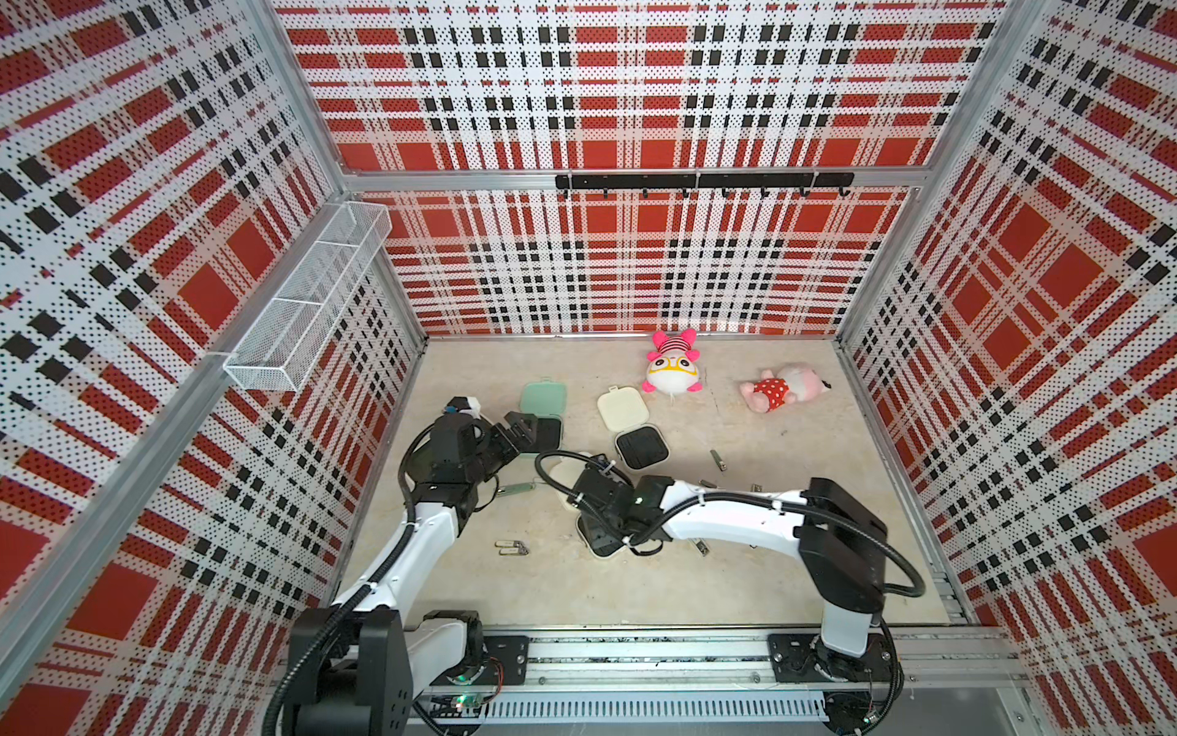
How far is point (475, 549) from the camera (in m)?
0.86
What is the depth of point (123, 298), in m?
0.52
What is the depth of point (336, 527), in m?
0.92
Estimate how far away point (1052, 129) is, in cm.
68.3
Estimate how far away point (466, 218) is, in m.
1.00
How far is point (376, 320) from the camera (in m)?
1.08
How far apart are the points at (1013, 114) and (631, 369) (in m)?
0.85
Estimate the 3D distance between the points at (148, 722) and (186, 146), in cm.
72.7
